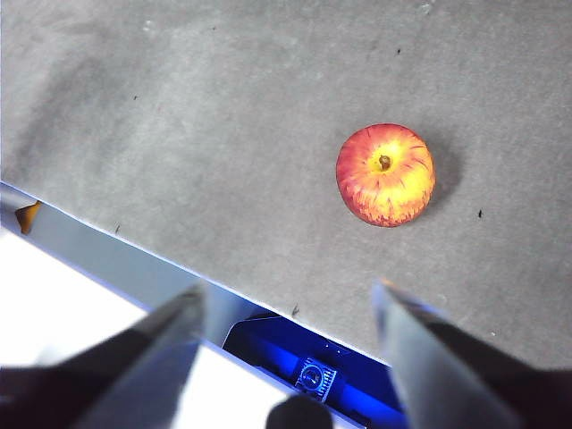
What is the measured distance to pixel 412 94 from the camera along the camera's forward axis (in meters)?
0.353

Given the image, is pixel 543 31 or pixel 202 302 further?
pixel 543 31

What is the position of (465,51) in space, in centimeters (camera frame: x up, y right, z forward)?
(13.8, 14.7, 34.6)

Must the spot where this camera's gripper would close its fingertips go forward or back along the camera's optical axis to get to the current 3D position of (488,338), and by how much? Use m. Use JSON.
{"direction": "forward", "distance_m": 0.147}

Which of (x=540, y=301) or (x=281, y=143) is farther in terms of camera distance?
(x=281, y=143)

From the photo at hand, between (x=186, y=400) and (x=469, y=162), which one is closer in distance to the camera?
(x=469, y=162)

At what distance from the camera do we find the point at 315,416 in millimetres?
206

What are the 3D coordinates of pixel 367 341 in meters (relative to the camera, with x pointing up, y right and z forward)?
(-0.099, 0.057, 0.309)

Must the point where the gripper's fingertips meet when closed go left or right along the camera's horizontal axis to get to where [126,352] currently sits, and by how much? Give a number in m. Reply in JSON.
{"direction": "left", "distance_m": 0.035}

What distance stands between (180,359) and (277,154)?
0.295 meters

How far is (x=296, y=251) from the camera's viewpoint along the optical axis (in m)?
0.352

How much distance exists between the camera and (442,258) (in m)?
0.306

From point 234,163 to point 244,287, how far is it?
12.4 cm

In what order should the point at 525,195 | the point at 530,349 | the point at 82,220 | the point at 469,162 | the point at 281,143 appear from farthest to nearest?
1. the point at 82,220
2. the point at 281,143
3. the point at 469,162
4. the point at 525,195
5. the point at 530,349

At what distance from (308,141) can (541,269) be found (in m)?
0.213

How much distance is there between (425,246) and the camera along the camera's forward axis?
313 millimetres

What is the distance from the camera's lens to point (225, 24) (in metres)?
0.458

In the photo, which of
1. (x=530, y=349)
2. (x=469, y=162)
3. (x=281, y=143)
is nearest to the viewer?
(x=530, y=349)

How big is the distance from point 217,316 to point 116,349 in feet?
3.815

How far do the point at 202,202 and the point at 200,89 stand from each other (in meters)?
0.132

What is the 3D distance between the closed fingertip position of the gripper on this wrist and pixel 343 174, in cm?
16.4

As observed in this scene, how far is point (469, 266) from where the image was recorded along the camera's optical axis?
0.978 feet

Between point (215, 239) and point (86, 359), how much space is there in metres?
0.304

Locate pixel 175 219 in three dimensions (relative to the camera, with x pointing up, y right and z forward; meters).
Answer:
(-0.006, -0.119, 0.408)

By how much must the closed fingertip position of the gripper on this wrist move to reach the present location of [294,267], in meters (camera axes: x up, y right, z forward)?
(-0.021, 0.001, 0.214)

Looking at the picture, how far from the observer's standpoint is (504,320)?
281mm

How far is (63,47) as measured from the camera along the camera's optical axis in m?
0.558
